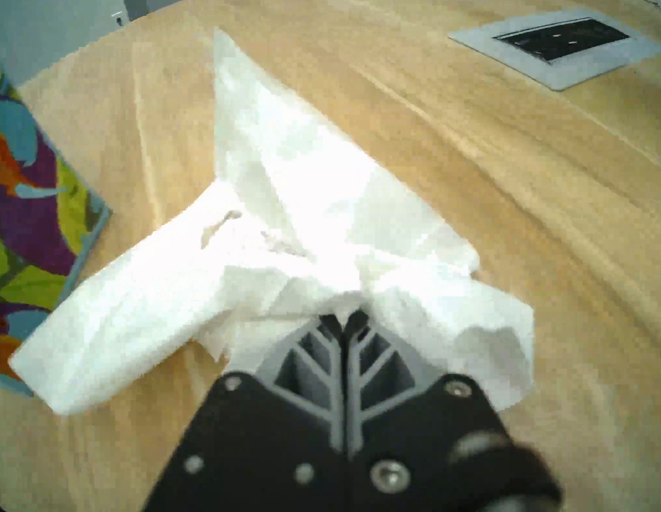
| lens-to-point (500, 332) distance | 10.8 cm |
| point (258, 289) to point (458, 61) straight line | 23.3 cm |
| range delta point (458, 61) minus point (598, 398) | 13.2 cm |
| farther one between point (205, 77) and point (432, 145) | point (205, 77) |
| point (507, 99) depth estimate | 18.9 cm |
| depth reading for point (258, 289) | 12.0 cm |
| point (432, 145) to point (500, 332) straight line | 11.0 cm |
